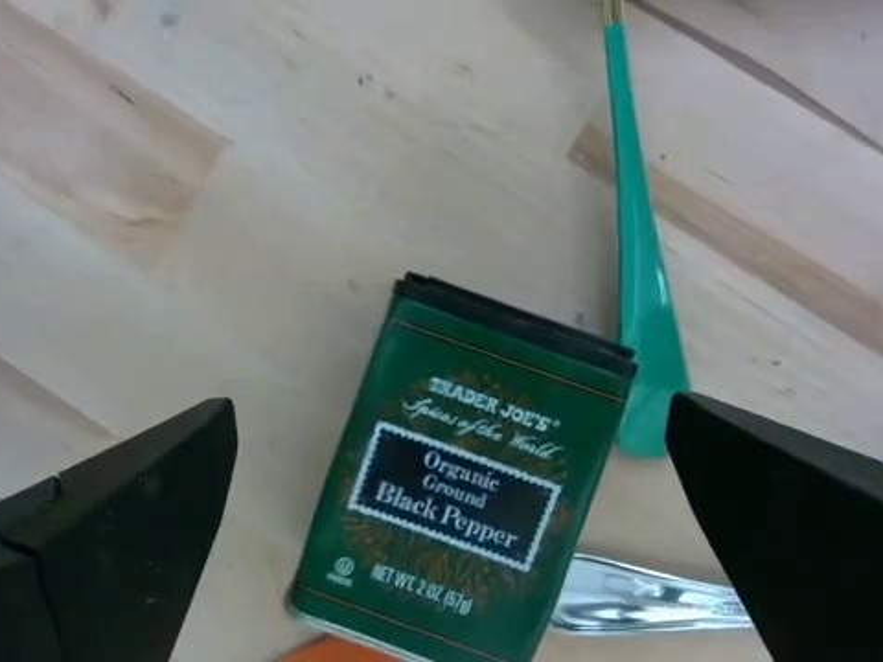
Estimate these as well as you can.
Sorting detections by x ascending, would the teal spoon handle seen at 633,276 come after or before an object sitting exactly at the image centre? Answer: after
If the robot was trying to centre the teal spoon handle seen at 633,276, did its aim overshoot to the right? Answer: no
